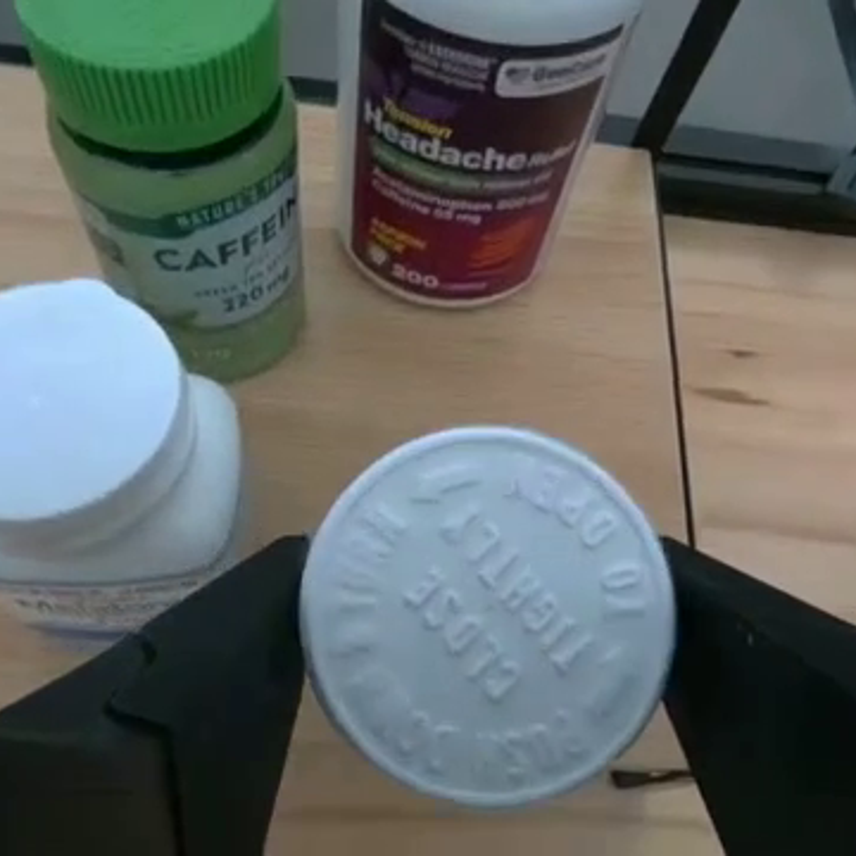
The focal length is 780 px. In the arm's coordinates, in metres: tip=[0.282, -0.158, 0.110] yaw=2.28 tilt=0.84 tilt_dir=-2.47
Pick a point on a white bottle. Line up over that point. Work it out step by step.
White bottle: pixel (486, 631)
Going straight down, the gripper lands at: (487, 564)
Gap right in the picture ≈ -0.003 m
Gap up in the picture ≈ -0.013 m
Picture right, in the arm's axes = (cos(yaw), sin(yaw)) = (cos(2.28), sin(2.28)) = (-0.651, 0.759)
Picture up, in the arm's axes = (-sin(yaw), cos(yaw)) = (-0.759, -0.651)
Move = gap right · picture right + gap up · picture up = -0.003 · (-0.651, 0.759) + (-0.013) · (-0.759, -0.651) = (0.012, 0.006) m
Goal = tip + move = (0.282, -0.158) + (0.012, 0.006) = (0.294, -0.152) m
Distance to move = √(0.012² + 0.006²) = 0.013 m
Lined up to begin with (within 0.02 m)? 0.013 < 0.02, so yes
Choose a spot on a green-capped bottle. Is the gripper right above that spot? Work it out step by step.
Green-capped bottle: pixel (170, 165)
Going straight down, the gripper lands at: (487, 564)
Gap right in the picture ≈ -0.055 m
Gap up in the picture ≈ 0.074 m
Picture right, in the arm's axes = (cos(yaw), sin(yaw)) = (cos(2.28), sin(2.28)) = (-0.651, 0.759)
Picture up, in the arm's axes = (-sin(yaw), cos(yaw)) = (-0.759, -0.651)
Move = gap right · picture right + gap up · picture up = -0.055 · (-0.651, 0.759) + 0.074 · (-0.759, -0.651) = (-0.020, -0.090) m
Goal = tip + move = (0.282, -0.158) + (-0.020, -0.090) = (0.262, -0.248) m
Distance to move = √((-0.020)² + (-0.090)²) = 0.092 m
Lined up (within 0.02 m)? 0.092 ≥ 0.02, so no
